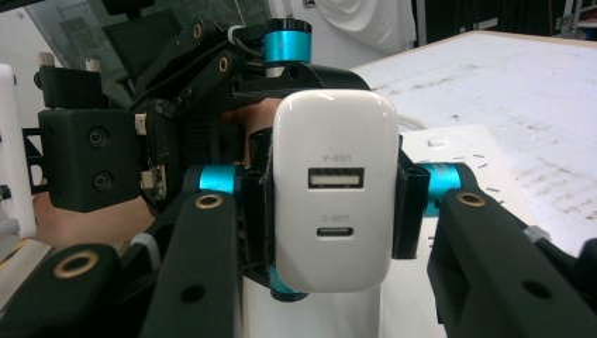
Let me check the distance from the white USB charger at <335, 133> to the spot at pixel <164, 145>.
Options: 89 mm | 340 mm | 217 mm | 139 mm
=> 89 mm
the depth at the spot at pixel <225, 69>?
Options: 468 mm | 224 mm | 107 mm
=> 107 mm
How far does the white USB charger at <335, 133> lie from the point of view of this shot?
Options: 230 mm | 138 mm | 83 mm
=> 83 mm
